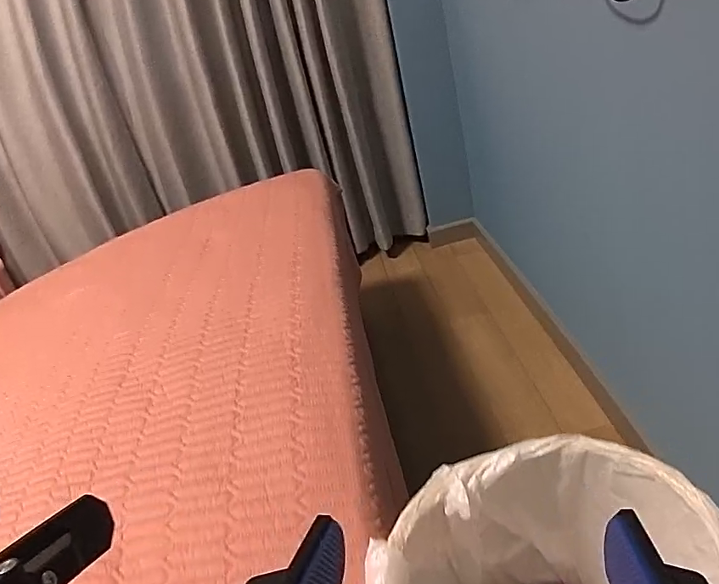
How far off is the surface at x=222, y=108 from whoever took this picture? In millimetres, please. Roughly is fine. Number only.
1620

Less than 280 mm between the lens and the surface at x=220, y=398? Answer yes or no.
No

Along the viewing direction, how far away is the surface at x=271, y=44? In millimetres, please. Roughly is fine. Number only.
1563

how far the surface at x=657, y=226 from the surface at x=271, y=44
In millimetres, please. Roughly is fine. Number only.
1331

